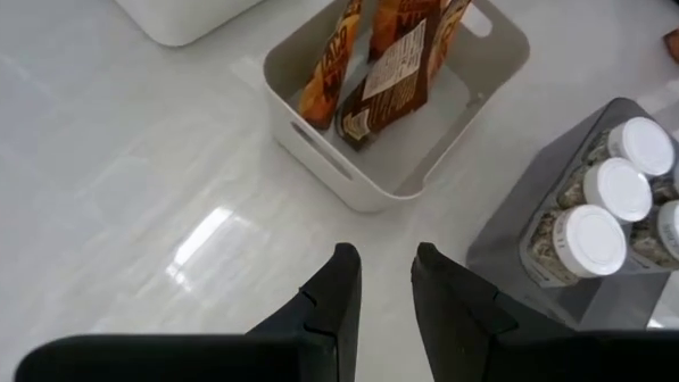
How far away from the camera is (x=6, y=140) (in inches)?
10.83

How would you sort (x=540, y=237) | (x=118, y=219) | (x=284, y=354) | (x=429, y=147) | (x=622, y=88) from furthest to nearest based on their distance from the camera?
(x=622, y=88) > (x=429, y=147) > (x=118, y=219) > (x=540, y=237) > (x=284, y=354)

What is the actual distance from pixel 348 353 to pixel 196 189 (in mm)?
252

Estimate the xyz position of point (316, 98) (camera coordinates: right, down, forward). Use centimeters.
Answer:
(-1.7, -6.8, 27.4)

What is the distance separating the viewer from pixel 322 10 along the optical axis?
0.852 feet

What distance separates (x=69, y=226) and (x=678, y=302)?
1.816 feet

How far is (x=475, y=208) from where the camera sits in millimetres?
339

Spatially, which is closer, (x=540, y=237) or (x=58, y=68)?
(x=540, y=237)

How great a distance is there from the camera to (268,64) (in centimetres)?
24.8

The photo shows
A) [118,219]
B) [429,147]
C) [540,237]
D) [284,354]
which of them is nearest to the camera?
[284,354]

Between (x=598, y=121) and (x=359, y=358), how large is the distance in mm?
271

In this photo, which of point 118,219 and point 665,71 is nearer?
point 118,219

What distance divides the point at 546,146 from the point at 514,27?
132 millimetres

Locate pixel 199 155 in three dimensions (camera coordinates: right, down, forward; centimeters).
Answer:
(-11.3, -2.9, 30.1)

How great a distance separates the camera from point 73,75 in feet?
0.98

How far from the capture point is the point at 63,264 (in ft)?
0.85

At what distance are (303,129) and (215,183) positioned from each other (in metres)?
0.10

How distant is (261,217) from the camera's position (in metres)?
0.30

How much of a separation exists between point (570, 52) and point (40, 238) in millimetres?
542

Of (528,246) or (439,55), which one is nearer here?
(528,246)

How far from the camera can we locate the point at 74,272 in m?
0.26

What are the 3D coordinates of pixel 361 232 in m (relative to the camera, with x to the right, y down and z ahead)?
(0.018, 0.035, 0.311)

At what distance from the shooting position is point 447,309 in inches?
2.90
